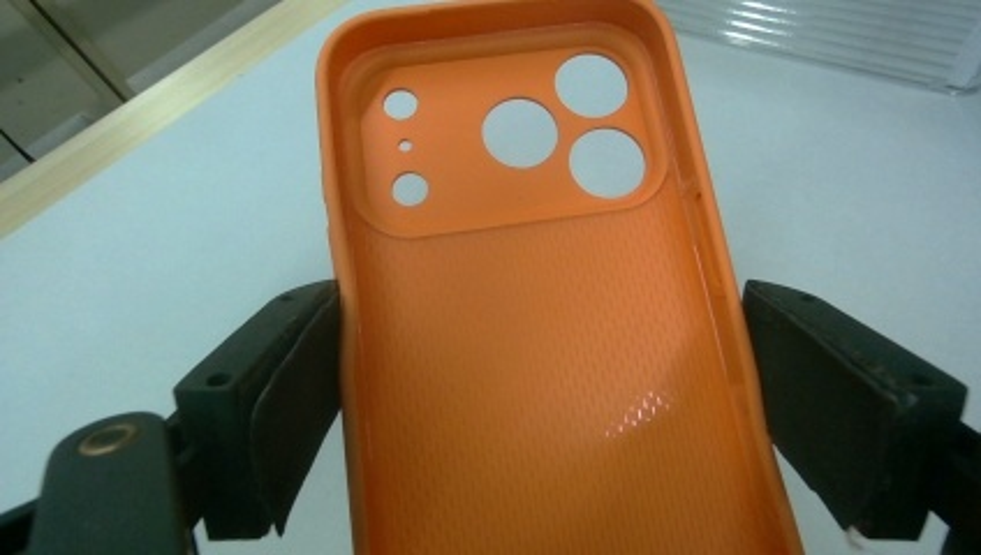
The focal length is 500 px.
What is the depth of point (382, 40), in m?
0.090
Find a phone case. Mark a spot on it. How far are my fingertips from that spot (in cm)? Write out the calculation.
Where the fingertips would meet: pixel (537, 306), depth ≈ 11.2 cm
Phone case: pixel (556, 426), depth ≈ 8.2 cm
Forward = object depth − fingertip depth = 8.2 − 11.2 = -3.0 cm
Right of the fingertips ≈ 0.0 cm
Down from the fingertips ≈ 1.8 cm
Straight-line distance = √(forward² + right² + down²) = √((-3.0)² + 0.0² + 1.8²) = 3.5 cm
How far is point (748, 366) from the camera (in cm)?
8.0
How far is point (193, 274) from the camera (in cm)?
23.0
